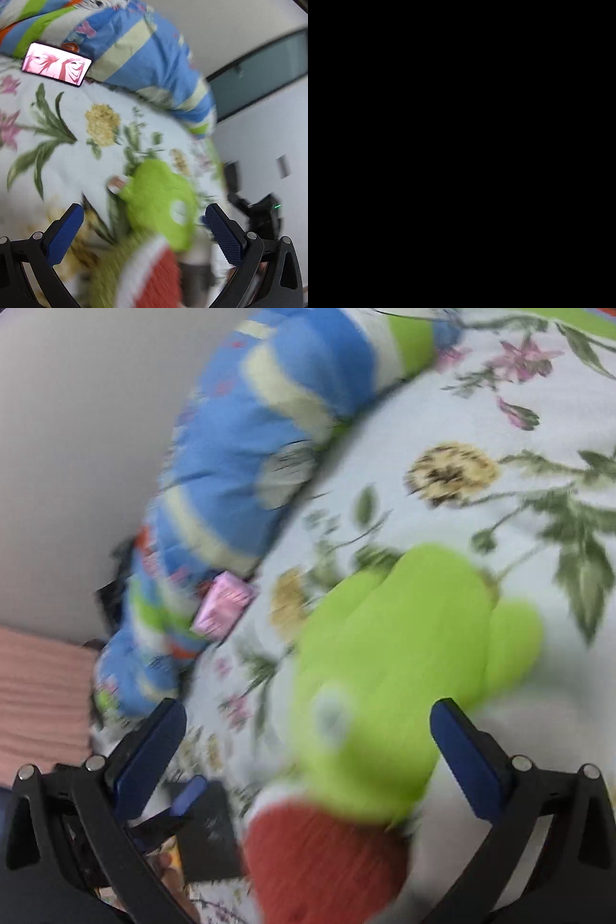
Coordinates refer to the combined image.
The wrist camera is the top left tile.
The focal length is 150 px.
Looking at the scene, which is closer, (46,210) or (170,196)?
(46,210)

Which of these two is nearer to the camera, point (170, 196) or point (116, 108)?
point (170, 196)

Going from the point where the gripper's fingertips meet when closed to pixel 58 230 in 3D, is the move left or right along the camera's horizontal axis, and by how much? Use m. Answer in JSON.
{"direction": "left", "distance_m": 0.048}

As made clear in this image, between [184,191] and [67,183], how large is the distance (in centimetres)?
18.9

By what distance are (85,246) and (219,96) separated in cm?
162.0

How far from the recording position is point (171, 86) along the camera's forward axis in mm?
341

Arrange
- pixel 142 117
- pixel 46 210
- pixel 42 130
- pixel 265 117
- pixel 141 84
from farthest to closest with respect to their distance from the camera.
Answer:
1. pixel 265 117
2. pixel 142 117
3. pixel 141 84
4. pixel 42 130
5. pixel 46 210

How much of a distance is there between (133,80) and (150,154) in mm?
181

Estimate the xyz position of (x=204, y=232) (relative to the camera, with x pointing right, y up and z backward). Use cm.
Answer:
(9.9, -14.9, -24.0)

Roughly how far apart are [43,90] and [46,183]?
188mm

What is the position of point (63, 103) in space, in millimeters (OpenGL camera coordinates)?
(-173, 100, -232)

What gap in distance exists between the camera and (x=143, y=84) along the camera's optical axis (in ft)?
1.07

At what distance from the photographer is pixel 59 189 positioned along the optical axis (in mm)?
175

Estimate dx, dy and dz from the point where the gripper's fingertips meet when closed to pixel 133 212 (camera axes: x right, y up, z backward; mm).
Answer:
(-21, -42, -68)

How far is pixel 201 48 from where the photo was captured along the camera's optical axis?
835 mm

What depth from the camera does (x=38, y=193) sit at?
0.15 meters

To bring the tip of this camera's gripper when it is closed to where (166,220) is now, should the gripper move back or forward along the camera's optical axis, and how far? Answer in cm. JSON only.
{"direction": "forward", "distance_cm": 6.4}

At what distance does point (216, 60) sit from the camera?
0.95 metres

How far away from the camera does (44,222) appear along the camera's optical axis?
138mm

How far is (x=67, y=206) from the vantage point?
17.4 centimetres

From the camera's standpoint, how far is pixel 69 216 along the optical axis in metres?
0.08

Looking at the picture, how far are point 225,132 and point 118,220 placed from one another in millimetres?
1991

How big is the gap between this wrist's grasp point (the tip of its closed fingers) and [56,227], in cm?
8.0

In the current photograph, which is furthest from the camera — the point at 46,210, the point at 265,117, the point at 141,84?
the point at 265,117

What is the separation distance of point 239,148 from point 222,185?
1.40m

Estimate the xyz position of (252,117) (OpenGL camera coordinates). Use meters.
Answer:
(1.307, 0.505, -1.575)

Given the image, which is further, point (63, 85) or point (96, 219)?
point (63, 85)
